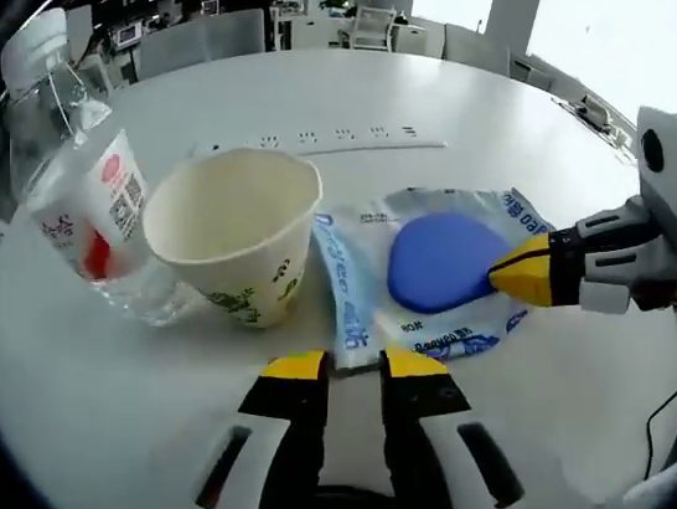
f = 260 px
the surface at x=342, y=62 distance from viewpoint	49.4 cm
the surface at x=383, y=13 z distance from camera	191.9 cm
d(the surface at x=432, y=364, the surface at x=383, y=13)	324.6 cm
